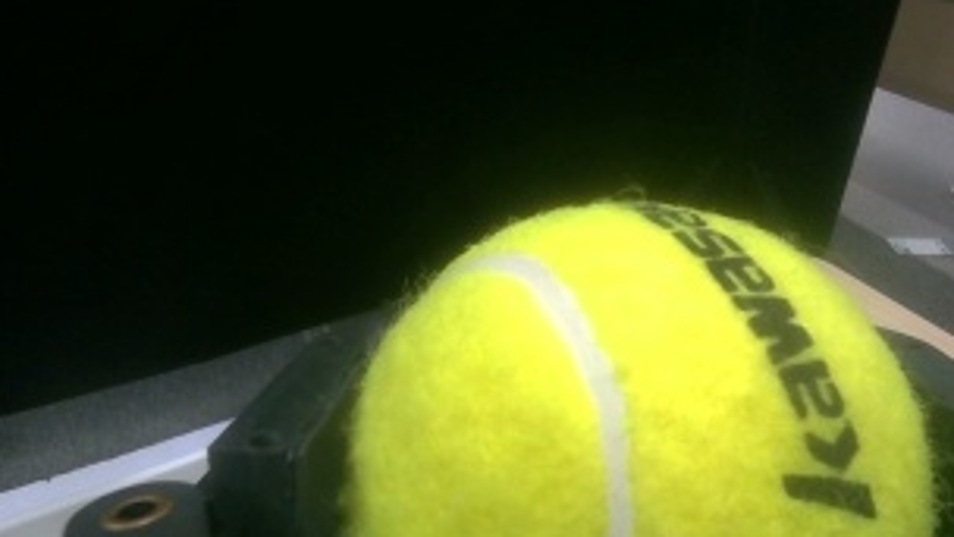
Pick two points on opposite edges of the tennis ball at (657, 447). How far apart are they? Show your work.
Actual span ≈ 5.9 cm
Opposite edges: (353, 447), (927, 447)
Apparent span = 927 − 353 = 574 px
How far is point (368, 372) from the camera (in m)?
0.079
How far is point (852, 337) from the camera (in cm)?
6.7
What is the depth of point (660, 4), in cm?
110.7
